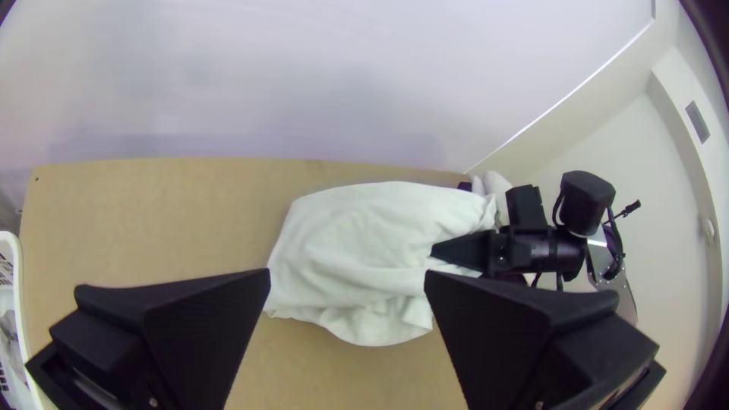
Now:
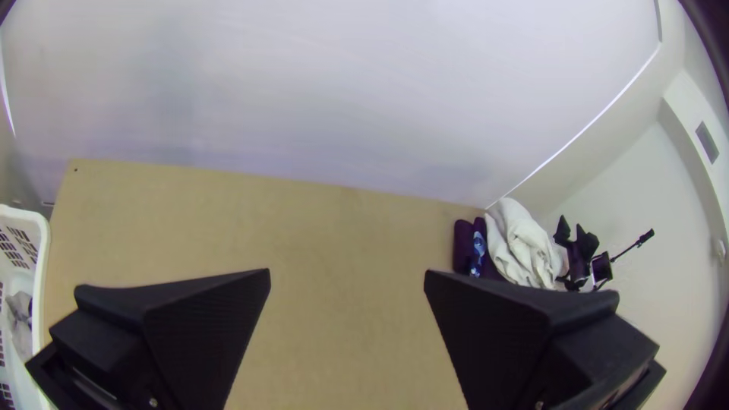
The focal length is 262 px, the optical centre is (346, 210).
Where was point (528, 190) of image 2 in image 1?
[507, 155]
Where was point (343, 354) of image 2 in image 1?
[319, 341]
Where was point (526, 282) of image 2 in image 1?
hidden
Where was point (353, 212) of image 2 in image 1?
[322, 188]
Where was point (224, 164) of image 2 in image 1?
[187, 148]
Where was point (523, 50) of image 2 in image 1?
[503, 14]
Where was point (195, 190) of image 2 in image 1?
[155, 183]
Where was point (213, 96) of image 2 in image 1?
[167, 81]
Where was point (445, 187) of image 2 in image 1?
[421, 154]
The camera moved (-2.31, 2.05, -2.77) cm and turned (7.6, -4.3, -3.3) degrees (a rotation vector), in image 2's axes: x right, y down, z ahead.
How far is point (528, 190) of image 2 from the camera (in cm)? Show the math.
Same point in image 1: (507, 155)
Lens distortion: too large to triangulate
Depth ≈ 113.7 cm
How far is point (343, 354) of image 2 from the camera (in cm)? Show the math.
Same point in image 1: (319, 341)
Lens distortion: too large to triangulate
Depth ≈ 36.7 cm
